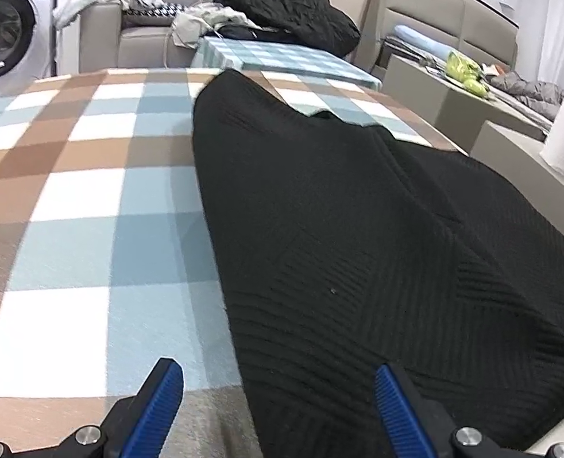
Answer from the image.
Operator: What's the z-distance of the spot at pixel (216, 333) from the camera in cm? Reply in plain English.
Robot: That's 18 centimeters.
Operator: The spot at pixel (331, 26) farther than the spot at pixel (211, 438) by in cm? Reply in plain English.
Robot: Looks like 165 centimeters.
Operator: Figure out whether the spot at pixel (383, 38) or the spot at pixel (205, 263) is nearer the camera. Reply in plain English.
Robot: Closer: the spot at pixel (205, 263)
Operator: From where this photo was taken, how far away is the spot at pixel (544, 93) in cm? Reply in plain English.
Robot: 215 centimeters.
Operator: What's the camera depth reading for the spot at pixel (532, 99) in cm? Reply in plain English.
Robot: Maybe 224 centimeters.
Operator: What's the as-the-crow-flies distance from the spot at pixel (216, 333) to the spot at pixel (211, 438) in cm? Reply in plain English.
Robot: Close to 6 centimeters.
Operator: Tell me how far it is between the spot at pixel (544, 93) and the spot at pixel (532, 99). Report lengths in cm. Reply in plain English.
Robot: About 13 centimeters apart.
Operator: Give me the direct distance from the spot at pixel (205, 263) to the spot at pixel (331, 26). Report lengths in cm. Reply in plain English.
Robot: I get 199 centimeters.
